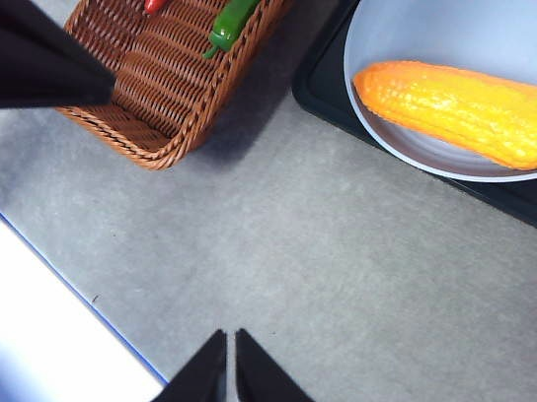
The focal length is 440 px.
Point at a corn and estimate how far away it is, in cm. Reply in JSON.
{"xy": [453, 100], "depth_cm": 27.3}
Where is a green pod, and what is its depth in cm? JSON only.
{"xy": [229, 21], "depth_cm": 35.8}
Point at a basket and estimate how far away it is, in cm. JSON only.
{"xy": [171, 68], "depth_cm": 42.4}
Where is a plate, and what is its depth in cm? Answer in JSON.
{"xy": [438, 30], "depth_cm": 33.0}
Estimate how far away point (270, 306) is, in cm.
34.7
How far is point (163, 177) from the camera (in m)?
0.416
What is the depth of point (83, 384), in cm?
40.6
